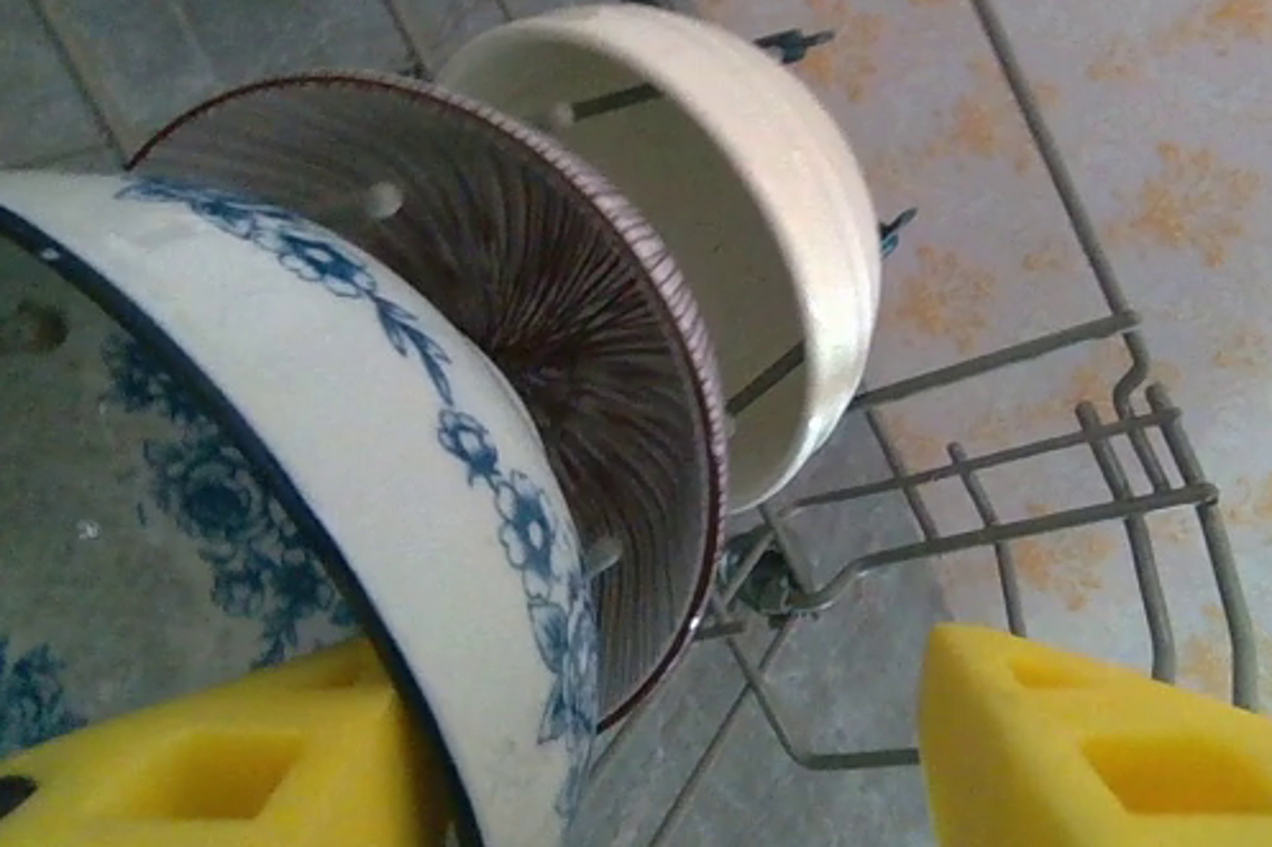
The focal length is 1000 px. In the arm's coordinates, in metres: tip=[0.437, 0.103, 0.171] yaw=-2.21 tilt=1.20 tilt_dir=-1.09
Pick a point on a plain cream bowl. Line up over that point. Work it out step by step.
Plain cream bowl: pixel (723, 165)
Spot straight below the gripper: (76, 781)
Offset right in the image ≈ 0.043 m
Offset up in the image ≈ 0.103 m
Image right, in the arm's axes = (cos(yaw), sin(yaw)) = (cos(-2.21), sin(-2.21)) = (-0.597, -0.803)
Image up, in the arm's axes = (-sin(yaw), cos(yaw)) = (0.803, -0.597)
Move = offset right × image right + offset up × image up = 0.043 × (-0.597, -0.803) + 0.103 × (0.803, -0.597) = (0.057, -0.096) m
Target = tip + move = (0.437, 0.103) + (0.057, -0.096) = (0.494, 0.007) m
Distance to move = √(0.057² + (-0.096)²) = 0.112 m
Lined up to begin with (within 0.02 m)? 0.112 ≥ 0.02, so no
